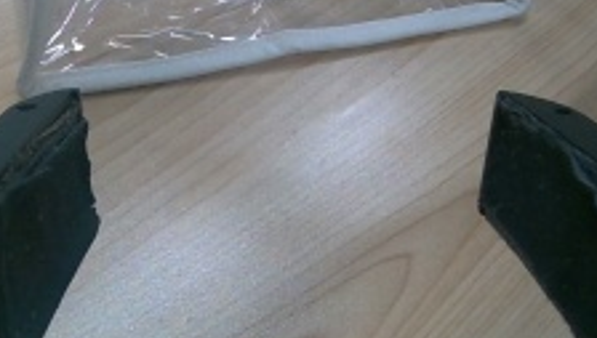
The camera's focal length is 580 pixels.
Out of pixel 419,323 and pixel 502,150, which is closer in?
Pixel 502,150
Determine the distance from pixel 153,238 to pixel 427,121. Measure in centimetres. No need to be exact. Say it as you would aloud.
Eleven centimetres
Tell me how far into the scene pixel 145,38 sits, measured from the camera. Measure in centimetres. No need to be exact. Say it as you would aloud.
Twenty-one centimetres
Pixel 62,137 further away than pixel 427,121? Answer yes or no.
No
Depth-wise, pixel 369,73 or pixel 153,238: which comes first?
Pixel 153,238
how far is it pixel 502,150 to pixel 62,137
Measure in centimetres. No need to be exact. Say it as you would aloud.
Eight centimetres
